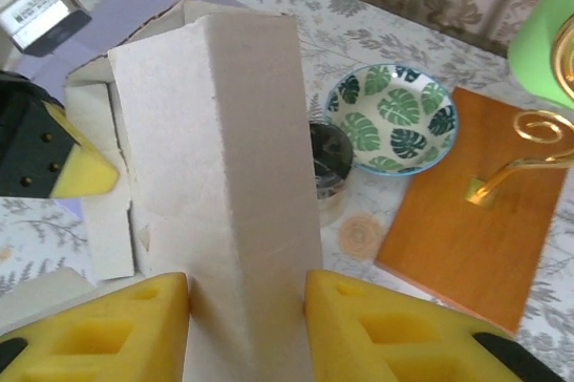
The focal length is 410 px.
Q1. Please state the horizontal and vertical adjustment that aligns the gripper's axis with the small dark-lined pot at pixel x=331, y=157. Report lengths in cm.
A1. 7.1cm right, 8.2cm down.

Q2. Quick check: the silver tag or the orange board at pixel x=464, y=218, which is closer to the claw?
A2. The silver tag.

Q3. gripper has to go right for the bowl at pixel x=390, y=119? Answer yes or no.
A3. Yes.

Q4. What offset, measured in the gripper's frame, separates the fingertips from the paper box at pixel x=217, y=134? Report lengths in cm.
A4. 0.6cm left, 3.8cm up, 0.3cm forward.

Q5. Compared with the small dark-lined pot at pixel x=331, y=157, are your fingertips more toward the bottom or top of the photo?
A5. Bottom.

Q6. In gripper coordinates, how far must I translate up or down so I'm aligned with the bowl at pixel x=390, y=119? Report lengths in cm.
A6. 10.0cm down.

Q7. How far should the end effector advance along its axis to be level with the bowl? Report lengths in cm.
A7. 33.4cm.

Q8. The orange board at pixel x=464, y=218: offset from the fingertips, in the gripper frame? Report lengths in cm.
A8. 20.6cm right, 15.8cm down, 23.5cm forward.

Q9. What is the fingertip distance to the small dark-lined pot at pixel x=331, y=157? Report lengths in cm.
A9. 24.0cm.

